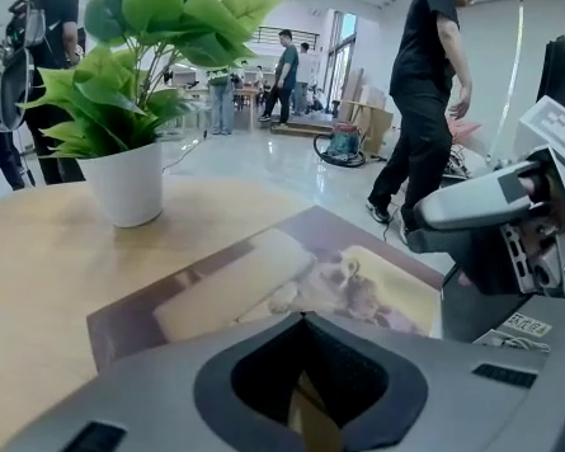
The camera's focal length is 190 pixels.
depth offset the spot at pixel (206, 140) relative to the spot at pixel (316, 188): 1.10 metres
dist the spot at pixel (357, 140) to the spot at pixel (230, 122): 2.07 metres
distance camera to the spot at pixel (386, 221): 1.19 metres
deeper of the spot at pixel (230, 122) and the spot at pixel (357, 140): the spot at pixel (230, 122)
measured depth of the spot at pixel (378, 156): 2.67 metres
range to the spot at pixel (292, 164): 1.95 metres
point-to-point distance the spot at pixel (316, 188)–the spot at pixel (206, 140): 2.02 metres
